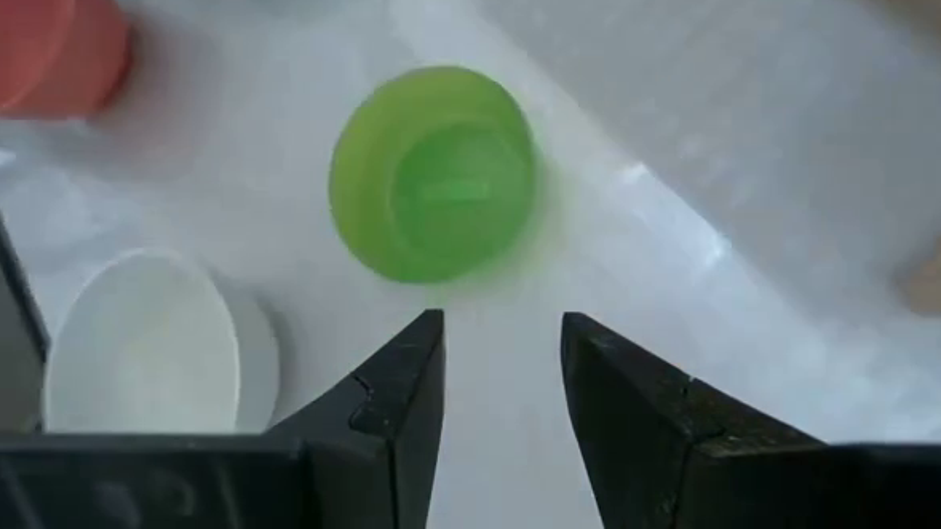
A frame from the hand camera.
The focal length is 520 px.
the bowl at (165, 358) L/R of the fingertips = left
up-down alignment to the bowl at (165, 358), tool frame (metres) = 0.154 down
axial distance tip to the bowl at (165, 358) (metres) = 0.225
